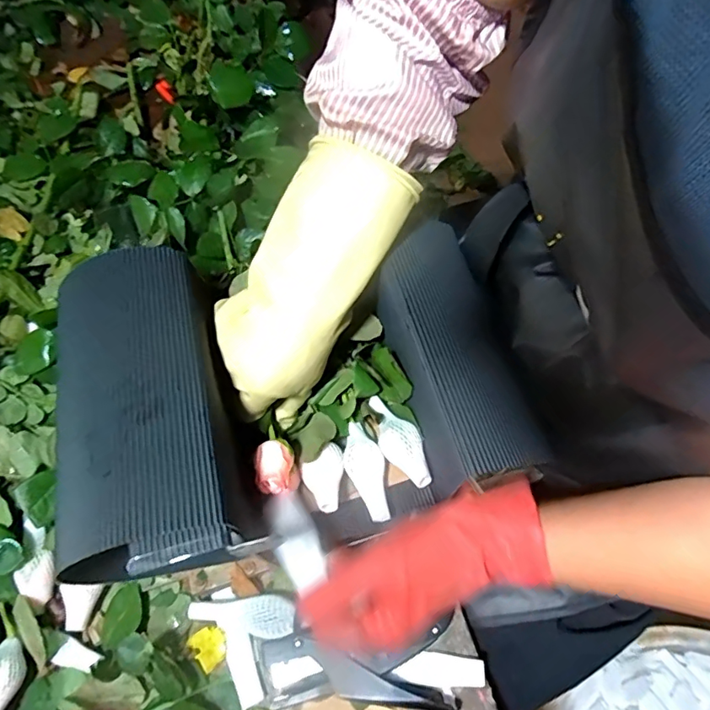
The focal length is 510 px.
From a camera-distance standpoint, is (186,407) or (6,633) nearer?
(186,407)

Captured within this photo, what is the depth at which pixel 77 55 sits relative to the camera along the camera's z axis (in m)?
0.78

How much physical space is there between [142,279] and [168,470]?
0.475ft

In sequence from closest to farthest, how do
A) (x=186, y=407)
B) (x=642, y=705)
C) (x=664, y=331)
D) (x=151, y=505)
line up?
(x=664, y=331) < (x=151, y=505) < (x=186, y=407) < (x=642, y=705)

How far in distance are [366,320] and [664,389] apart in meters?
0.26

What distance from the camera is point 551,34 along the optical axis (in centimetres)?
25.1

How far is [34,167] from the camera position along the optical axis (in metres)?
0.61

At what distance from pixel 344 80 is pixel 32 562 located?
1.508 ft

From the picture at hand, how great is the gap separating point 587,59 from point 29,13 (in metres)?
0.89

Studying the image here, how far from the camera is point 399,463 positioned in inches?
15.67

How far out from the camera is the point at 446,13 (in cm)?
31.7

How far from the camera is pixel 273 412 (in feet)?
1.37

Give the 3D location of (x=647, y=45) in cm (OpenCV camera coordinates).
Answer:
(11.4, -12.0, 19.7)

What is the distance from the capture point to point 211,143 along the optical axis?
0.52 meters

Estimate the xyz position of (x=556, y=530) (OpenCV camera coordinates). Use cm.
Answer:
(13.2, 11.6, 33.3)

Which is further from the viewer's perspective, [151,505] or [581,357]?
[581,357]

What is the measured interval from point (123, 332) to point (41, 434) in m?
0.21

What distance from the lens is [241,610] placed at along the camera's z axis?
0.42 meters

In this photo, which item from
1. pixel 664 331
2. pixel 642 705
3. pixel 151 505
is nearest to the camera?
pixel 664 331

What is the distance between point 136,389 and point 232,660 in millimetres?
252

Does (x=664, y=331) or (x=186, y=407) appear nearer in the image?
(x=664, y=331)

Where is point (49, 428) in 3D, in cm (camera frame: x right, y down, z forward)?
(-28.6, 6.9, 47.3)

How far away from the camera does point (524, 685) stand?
0.42m
